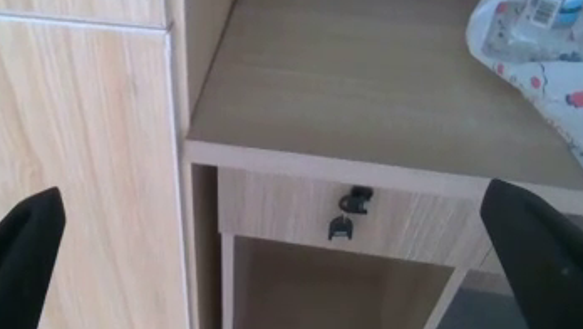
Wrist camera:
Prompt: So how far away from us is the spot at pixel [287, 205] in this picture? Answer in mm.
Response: 577 millimetres

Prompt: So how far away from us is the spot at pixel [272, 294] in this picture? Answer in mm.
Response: 1057 millimetres

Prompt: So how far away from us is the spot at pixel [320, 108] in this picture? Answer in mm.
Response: 572 millimetres

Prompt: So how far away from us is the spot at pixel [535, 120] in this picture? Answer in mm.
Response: 590 millimetres

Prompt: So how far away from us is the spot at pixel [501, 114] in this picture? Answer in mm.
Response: 590 millimetres

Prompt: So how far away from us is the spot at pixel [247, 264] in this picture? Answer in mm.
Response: 797 millimetres

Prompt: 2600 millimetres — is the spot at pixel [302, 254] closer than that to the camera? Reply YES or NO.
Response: YES

